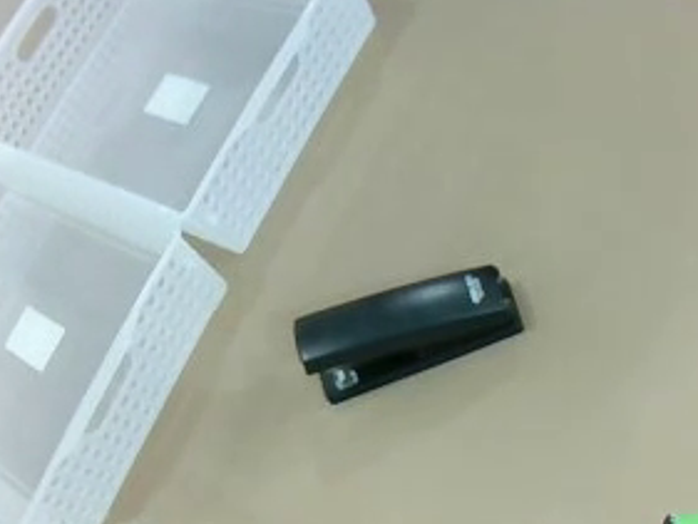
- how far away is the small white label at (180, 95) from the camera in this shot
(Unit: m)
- 0.659 m
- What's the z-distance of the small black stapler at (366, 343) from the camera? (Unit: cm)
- 46.4 cm
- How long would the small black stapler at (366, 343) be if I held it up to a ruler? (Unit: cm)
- 11.5 cm
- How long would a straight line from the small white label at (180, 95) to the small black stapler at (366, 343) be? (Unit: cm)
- 30.2 cm
